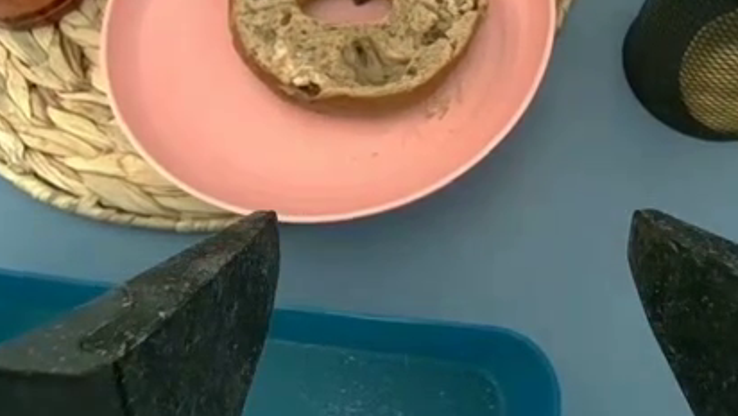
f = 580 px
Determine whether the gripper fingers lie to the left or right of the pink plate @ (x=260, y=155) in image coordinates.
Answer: right
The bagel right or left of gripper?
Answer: left
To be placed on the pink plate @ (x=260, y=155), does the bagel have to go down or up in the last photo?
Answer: down
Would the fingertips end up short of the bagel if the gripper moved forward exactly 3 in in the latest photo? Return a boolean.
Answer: true
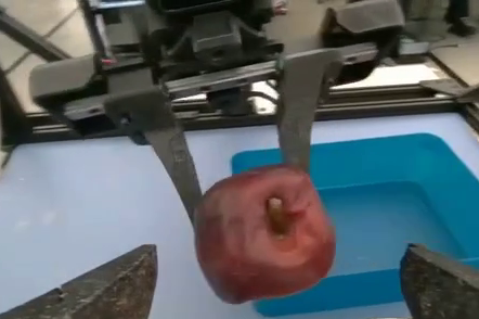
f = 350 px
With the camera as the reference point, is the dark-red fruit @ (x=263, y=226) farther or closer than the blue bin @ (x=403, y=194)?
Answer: closer
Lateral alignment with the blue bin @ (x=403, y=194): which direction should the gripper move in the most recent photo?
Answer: right
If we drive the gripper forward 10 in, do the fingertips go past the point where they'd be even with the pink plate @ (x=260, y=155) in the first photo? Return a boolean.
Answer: true
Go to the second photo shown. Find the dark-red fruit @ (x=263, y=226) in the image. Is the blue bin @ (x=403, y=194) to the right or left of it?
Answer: right
